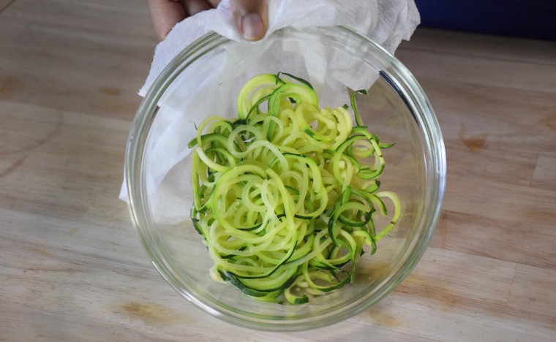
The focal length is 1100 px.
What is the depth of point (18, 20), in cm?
95.0
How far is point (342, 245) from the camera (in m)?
0.698
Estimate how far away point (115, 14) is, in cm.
95.0
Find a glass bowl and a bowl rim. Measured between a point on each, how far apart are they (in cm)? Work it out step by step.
Glass bowl: pixel (217, 94), depth ≈ 75.8 cm
Bowl rim: pixel (254, 321), depth ≈ 69.7 cm
Offset in the image plane ≈ 15.0 cm
Depth offset = 75.8 − 69.7 = 6.1 cm
Straight-line distance = √(offset in the image plane² + depth offset²) = √(15.0² + 6.1²) = 16.2 cm
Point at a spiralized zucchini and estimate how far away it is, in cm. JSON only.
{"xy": [288, 191], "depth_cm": 70.6}
